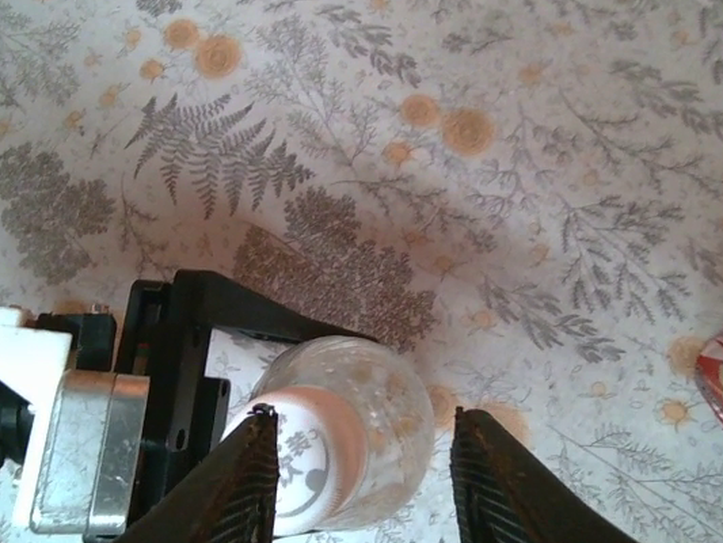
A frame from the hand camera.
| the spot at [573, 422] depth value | 35.1 centimetres |
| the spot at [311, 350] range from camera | 20.0 centimetres |
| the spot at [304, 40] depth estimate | 42.8 centimetres |
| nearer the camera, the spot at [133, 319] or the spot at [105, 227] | the spot at [133, 319] |
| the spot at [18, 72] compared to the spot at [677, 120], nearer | the spot at [677, 120] |
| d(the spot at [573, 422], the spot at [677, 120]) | 23.4 centimetres |
